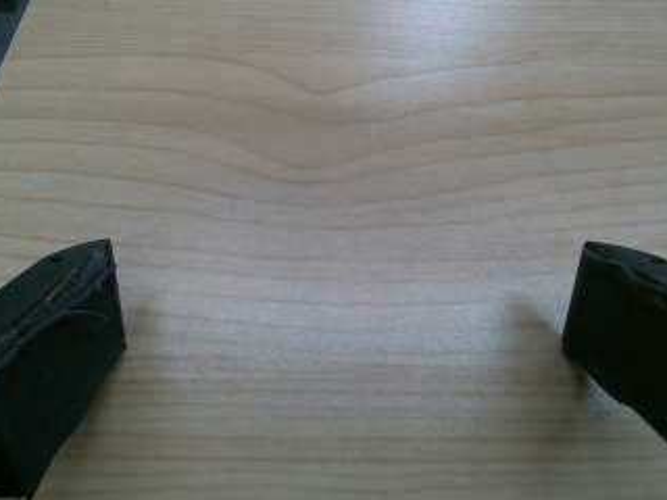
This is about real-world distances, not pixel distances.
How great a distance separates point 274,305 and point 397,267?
0.03 m

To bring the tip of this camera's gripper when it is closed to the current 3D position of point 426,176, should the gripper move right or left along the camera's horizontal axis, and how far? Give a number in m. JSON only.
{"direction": "right", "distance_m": 0.023}

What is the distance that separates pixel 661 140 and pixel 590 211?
32mm

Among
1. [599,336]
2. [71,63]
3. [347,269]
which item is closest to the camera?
[599,336]

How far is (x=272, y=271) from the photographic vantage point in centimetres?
10.5

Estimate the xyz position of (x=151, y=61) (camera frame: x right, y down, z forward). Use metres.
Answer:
(-0.054, -0.056, 0.129)

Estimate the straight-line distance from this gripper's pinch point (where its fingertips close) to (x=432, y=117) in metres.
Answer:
0.05

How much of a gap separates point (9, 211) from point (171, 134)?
45 mm

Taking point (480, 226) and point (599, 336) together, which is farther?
point (480, 226)

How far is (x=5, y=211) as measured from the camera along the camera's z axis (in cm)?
10.7

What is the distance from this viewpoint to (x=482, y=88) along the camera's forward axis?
5.13 inches

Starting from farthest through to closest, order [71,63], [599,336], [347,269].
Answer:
[71,63] > [347,269] > [599,336]

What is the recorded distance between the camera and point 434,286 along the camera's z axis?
0.11 metres

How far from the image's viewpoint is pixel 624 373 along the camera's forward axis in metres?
0.08

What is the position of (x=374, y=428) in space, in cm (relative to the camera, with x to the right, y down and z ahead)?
(0.8, 3.6, 9.2)

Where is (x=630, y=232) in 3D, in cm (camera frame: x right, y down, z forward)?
(7.1, -0.4, 11.4)

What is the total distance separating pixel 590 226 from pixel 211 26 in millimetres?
119

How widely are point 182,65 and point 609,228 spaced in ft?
0.40

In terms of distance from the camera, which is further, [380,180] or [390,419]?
[380,180]

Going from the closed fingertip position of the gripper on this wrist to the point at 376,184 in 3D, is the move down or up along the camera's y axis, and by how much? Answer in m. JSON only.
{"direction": "up", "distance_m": 0.024}

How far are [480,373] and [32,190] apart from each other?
11.6 centimetres

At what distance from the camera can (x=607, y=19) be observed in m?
0.14

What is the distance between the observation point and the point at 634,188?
11.9cm

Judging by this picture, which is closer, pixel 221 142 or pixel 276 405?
pixel 276 405

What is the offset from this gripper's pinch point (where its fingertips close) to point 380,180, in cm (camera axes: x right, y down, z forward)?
(1.2, -2.5, 0.2)

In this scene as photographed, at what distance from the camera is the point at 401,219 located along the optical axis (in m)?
0.11

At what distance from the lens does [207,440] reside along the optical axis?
8.9cm
